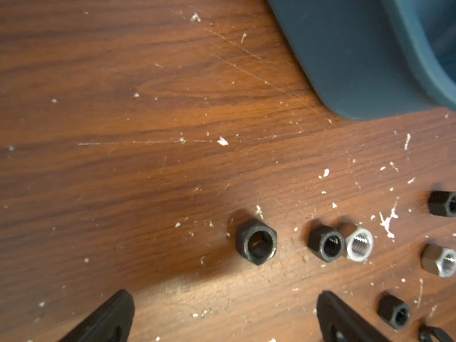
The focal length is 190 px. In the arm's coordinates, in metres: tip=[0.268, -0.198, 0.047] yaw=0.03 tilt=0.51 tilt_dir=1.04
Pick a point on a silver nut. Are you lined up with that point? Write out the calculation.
Silver nut: at (439, 258)
Where the gripper would land: (209, 268)
Offset right in the image ≈ 0.197 m
Offset up in the image ≈ -0.011 m (measured parallel to the ground, though from here the point appears above the landing spot)
Image right, in the arm's axes = (cos(yaw), sin(yaw)) = (cos(0.03), sin(0.03)) = (1.000, 0.030)
Image up, in the arm's axes = (-sin(yaw), cos(yaw)) = (-0.030, 1.000)
Move = offset right · image right + offset up · image up = 0.197 · (1.000, 0.030) + (-0.011) · (-0.030, 1.000) = (0.197, -0.005) m
New position = tip + move = (0.268, -0.198) + (0.197, -0.005) = (0.465, -0.203) m
Distance to move = √(0.197² + (-0.005)²) = 0.197 m
Lined up (within 0.02 m)? 0.197 ≥ 0.02, so no
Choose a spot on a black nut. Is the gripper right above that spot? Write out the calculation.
Black nut: at (255, 235)
Where the gripper would land: (209, 268)
Offset right in the image ≈ 0.029 m
Offset up in the image ≈ 0.018 m
Image right, in the arm's axes = (cos(yaw), sin(yaw)) = (cos(0.03), sin(0.03)) = (1.000, 0.030)
Image up, in the arm's axes = (-sin(yaw), cos(yaw)) = (-0.030, 1.000)
Move = offset right · image right + offset up · image up = 0.029 · (1.000, 0.030) + 0.018 · (-0.030, 1.000) = (0.028, 0.019) m
New position = tip + move = (0.268, -0.198) + (0.028, 0.019) = (0.296, -0.179) m
Distance to move = √(0.028² + 0.019²) = 0.034 m
Lined up (within 0.02 m)? 0.034 ≥ 0.02, so no
